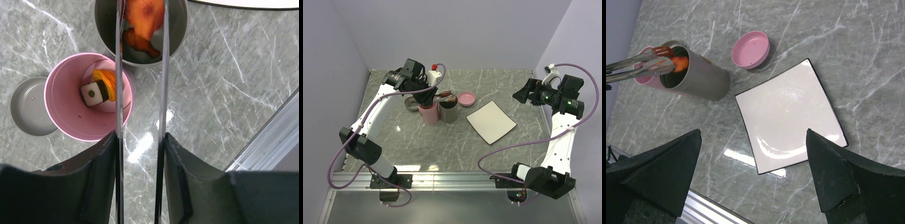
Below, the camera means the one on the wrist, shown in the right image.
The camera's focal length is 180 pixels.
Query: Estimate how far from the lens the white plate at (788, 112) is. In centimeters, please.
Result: That's 44.0 centimeters.
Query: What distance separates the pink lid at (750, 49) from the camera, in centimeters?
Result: About 51.9 centimeters.
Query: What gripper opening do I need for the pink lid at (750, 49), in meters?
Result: My estimate is 0.113 meters.
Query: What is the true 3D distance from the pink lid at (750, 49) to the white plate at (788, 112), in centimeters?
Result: About 21.6 centimeters apart.
